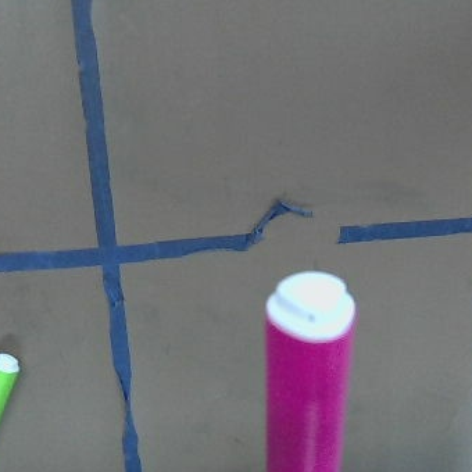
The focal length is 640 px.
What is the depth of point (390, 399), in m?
0.42
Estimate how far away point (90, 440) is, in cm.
38.4
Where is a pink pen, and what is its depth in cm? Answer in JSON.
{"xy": [311, 308], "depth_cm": 11.2}
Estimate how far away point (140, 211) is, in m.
0.35
